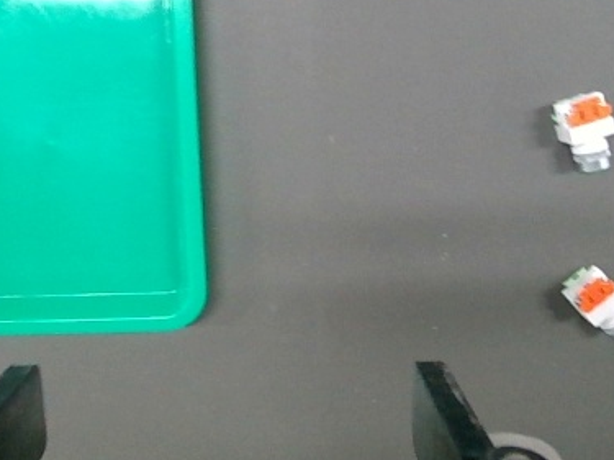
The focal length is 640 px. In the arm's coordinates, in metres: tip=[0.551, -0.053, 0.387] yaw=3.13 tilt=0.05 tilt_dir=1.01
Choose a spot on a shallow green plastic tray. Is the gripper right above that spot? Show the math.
Shallow green plastic tray: pixel (33, 59)
Going straight down, the gripper lands at: (270, 178)
Error right in the image ≈ -0.200 m
Error up in the image ≈ 0.106 m
Image right, in the arm's axes = (cos(yaw), sin(yaw)) = (cos(3.13), sin(3.13)) = (-1.000, 0.012)
Image up, in the arm's axes = (-sin(yaw), cos(yaw)) = (-0.012, -1.000)
Move = error right × image right + error up × image up = -0.200 × (-1.000, 0.012) + 0.106 × (-0.012, -1.000) = (0.199, -0.108) m
Target = tip + move = (0.551, -0.053) + (0.199, -0.108) = (0.750, -0.161) m
Distance to move = √(0.199² + (-0.108)²) = 0.226 m
Lined up (within 0.02 m)? 0.226 ≥ 0.02, so no
